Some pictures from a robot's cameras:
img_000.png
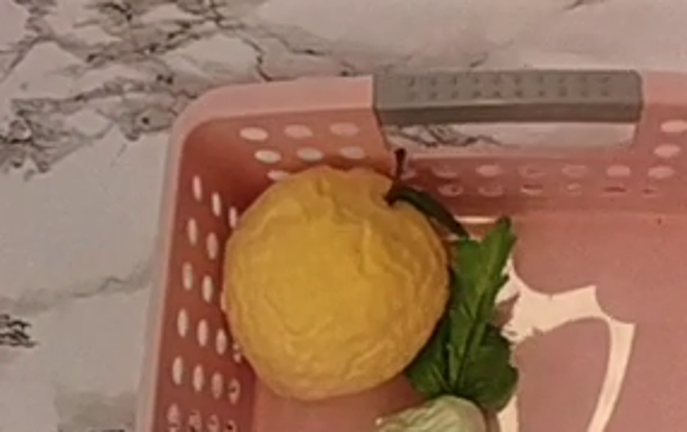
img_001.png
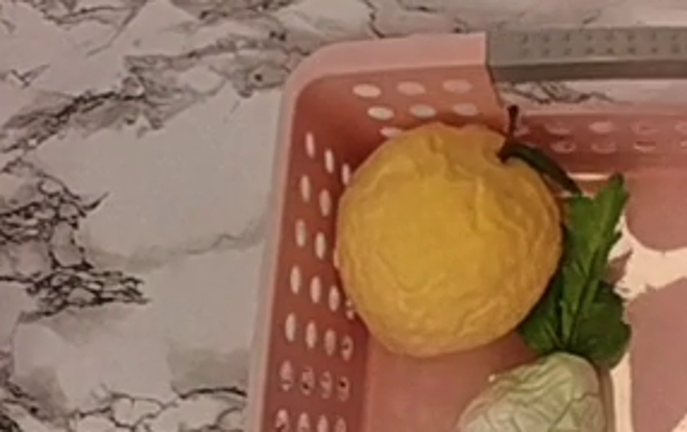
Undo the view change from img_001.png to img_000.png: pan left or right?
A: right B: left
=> B: left
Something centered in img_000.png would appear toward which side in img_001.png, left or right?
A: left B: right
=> B: right
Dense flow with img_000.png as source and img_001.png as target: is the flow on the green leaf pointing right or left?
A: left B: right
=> B: right
